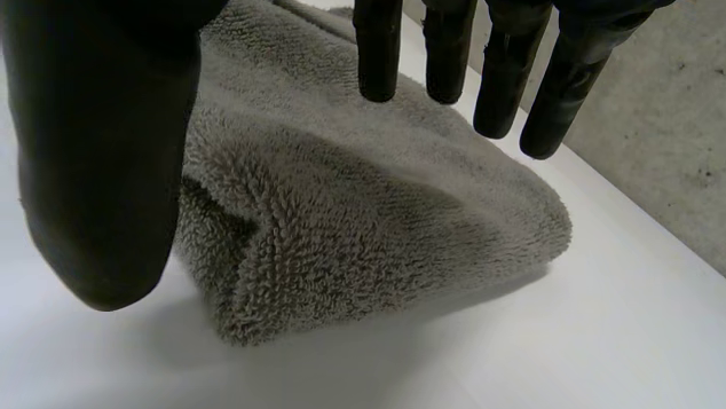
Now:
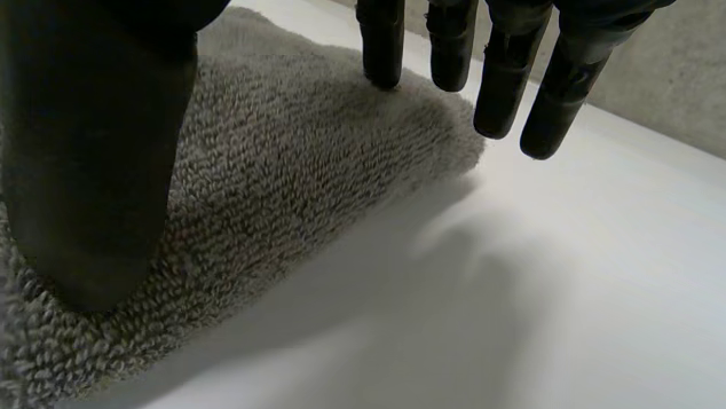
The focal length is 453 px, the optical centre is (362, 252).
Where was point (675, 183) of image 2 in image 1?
[601, 223]
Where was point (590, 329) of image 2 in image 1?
[486, 312]
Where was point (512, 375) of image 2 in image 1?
[411, 327]
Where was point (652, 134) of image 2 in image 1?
[599, 178]
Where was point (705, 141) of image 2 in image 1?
[640, 196]
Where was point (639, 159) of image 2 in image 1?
[580, 195]
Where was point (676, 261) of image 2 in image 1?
[576, 282]
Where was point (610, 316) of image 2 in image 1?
[506, 307]
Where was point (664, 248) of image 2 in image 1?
[571, 269]
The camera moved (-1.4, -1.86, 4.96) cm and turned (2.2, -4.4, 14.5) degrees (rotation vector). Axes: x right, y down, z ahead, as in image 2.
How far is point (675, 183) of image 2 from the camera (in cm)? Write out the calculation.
Match in image 1: (601, 223)
Lens distortion: small
Without the rotation = (601, 223) rotated by (-2.2, 4.4, -14.5) degrees = (632, 174)
Parallax in x = 632 - 675 = -43 px
Pixels from centre = 632 - 362 = 270 px
Depth = (focal length × move right - pixels from centre × move ahead) / parallax = (453 × (-1.4) - 270 × 4.96) / (-43) = (-634.2 - 1339.2) / (-43) = -1973.4 / (-43) = 45.9 cm
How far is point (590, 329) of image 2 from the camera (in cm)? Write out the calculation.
Match in image 1: (486, 312)
Lens distortion: small
Without the rotation = (486, 312) rotated by (-2.2, 4.4, -14.5) degrees = (538, 293)
Parallax in x = 538 - 590 = -52 px
Pixels from centre = 538 - 362 = 176 px
Depth = (focal length × move right - pixels from centre × move ahead) / parallax = (453 × (-1.4) - 176 × 4.96) / (-52) = (-634.2 - 872.96) / (-52) = -1507.16 / (-52) = 29.0 cm
